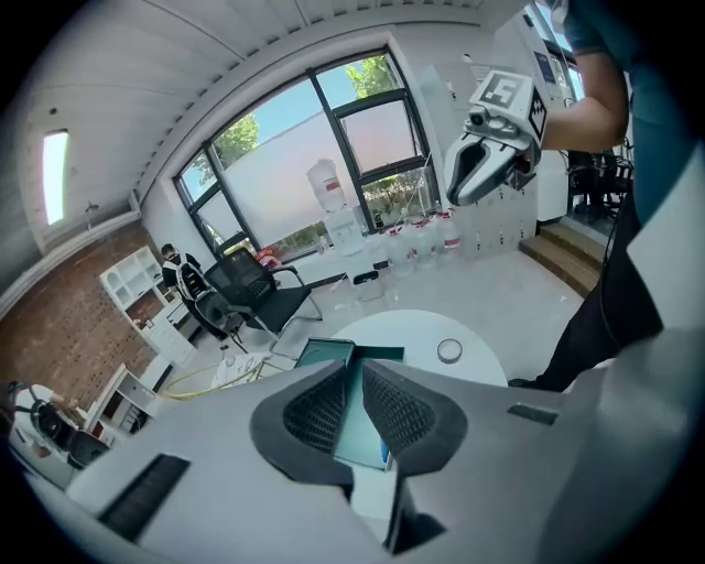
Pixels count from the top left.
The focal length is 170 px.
Operator: What is the depth value of point x=237, y=247? Report lengths in meters.
Robot: 2.62
Operator: Answer this for the image: point x=226, y=329 closer to the camera than point x=237, y=218?
Robot: Yes.
Operator: Is point x=435, y=239 further back in the scene than point x=484, y=364?
Robot: Yes.
Operator: As seen in the photo, which lies farther from the camera: point x=498, y=350 or point x=476, y=280?
Robot: point x=476, y=280
Operator: So how far is point x=237, y=247 from point x=476, y=280? Report lengths in meters.
Robot: 3.59
Operator: What is the Euclidean distance between point x=435, y=239 and point x=237, y=218? Report lengths in meters.
Robot: 2.91
